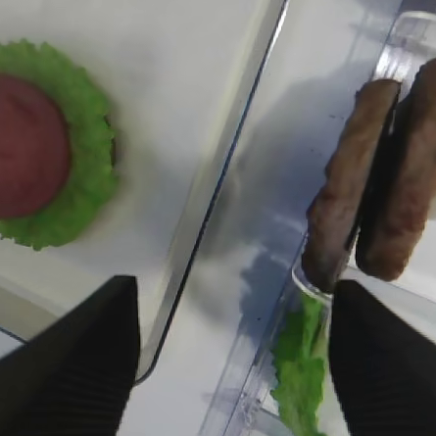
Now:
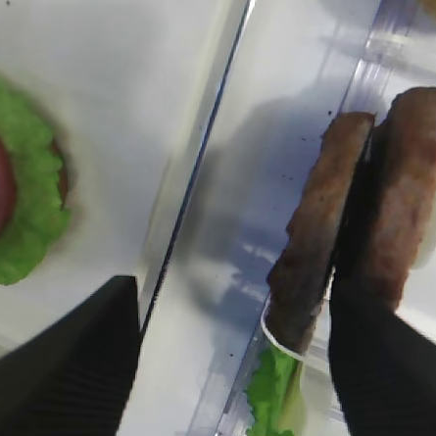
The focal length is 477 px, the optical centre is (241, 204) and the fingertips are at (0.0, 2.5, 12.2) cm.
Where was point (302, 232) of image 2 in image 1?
[339, 171]
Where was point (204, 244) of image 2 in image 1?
[233, 225]
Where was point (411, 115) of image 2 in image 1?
out of view
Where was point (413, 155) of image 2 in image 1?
out of view
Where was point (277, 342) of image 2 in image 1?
[309, 285]
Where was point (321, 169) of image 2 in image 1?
[356, 119]
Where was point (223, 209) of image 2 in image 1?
[254, 188]
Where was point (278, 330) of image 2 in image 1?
[313, 268]
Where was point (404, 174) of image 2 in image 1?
[428, 121]
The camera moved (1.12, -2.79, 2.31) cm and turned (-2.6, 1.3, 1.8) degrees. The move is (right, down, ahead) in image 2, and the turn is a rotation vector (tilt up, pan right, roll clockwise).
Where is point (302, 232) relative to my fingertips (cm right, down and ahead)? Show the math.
In image 1: (339, 171)
Lens distortion: small
Corrected for the turn = (339, 171) rotated by (2.6, -1.3, -1.8) degrees = (327, 146)
Shift in y = 146 − 232 = -86 px
Pixels from centre = 146 − 204 = -58 px
Depth = (focal length × move down − pixels from centre × move ahead) ÷ shift = (477 × (-2.79) − (-58) × 2.31) ÷ (-86) = (-1330.83 − (-133.98)) ÷ (-86) = -1196.85 ÷ (-86) = 13.9 cm
Right of the camera = (x − centre x) × depth ÷ focal length = (302 − 241) × 13.9 ÷ 477 = 1.8 cm
Down from the camera = (y − centre y) × depth ÷ focal length = (232 − 204) × 13.9 ÷ 477 = 0.8 cm
From the fingertips = (right, down, depth) − fingertips = (1.8, 0.8, 13.9) − (0.0, 2.5, 12.2) = (1.8, -1.7, 1.7) cm
Would closing now pinch that exact spot? no
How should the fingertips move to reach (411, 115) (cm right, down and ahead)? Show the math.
In image 1: out of view, so can't triangulate
Estimated depth ≈ 14.0 cm
Right of the camera = (x − centre x) × depth ÷ focal length = (411 − 241) × 14.0 ÷ 477 = 5.0 cm
Down from the camera = (y − centre y) × depth ÷ focal length = (115 − 204) × 14.0 ÷ 477 = -2.6 cm
From the fingertips = (right, down, depth) − fingertips = (5.0, -2.6, 14.0) − (0.0, 2.5, 12.2) = (5.0, -5.1, 1.8) cm
Would closing now pinch that exact spot? no
